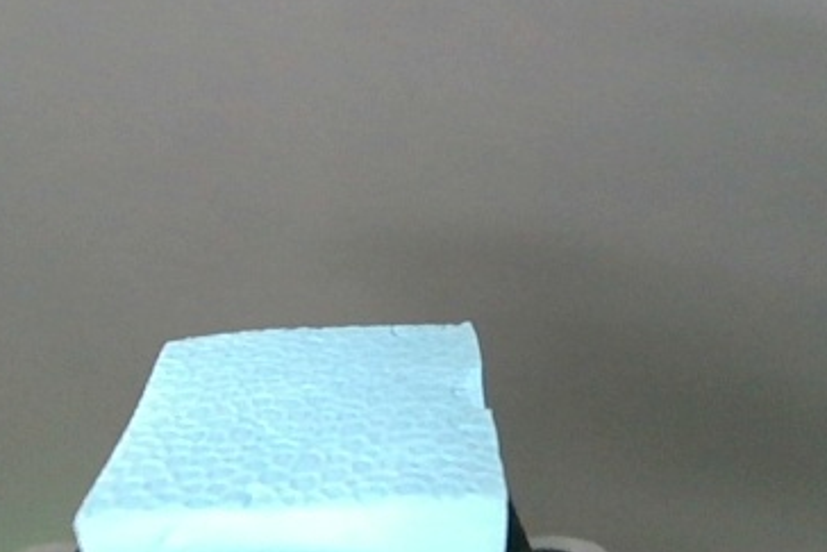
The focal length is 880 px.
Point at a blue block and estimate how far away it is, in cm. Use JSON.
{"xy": [291, 521], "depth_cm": 10.9}
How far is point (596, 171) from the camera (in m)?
0.565
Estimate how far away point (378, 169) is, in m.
0.570
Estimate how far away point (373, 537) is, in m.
0.109
